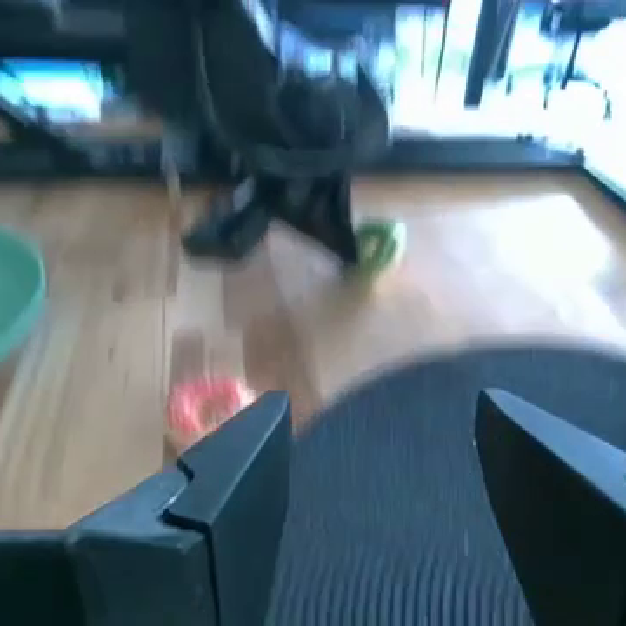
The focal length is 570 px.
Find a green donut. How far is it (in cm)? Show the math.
Position in the image: (383, 233)
Opposite edges: (380, 221), (382, 270)
Size in the image = sqrt((382 - 380)^2 + (270 - 221)^2) = 49 px
Real size: about 3.8 cm
Depth = focal length * real size / size in the image = 570 * 3.8 / 49 = 44.2 cm
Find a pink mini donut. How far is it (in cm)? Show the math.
Position in the image: (209, 399)
Opposite edges: (168, 425), (236, 379)
Size in the image = sqrt((236 - 168)^2 + (425 - 379)^2) = 82 px
Real size: about 4.2 cm
Depth = focal length * real size / size in the image = 570 * 4.2 / 82 = 29.2 cm
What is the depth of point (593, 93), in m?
3.530
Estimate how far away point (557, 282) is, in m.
0.438
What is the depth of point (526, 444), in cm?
8.4
